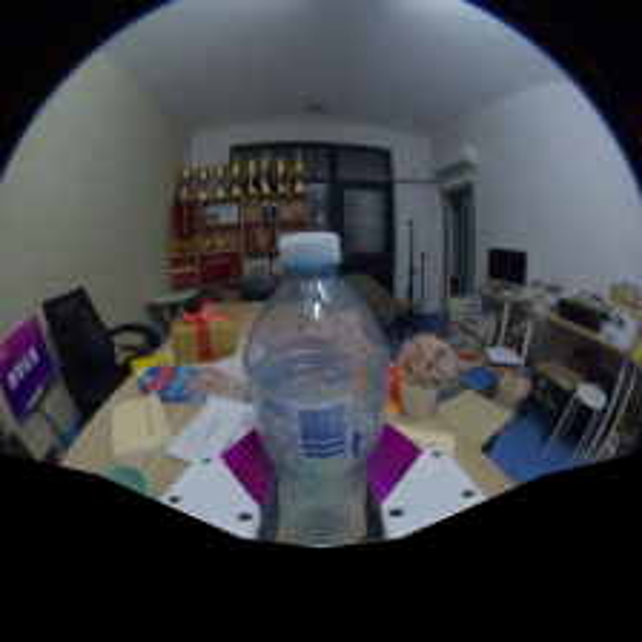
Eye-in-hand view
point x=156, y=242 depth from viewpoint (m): 2.3
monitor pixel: x=511, y=273
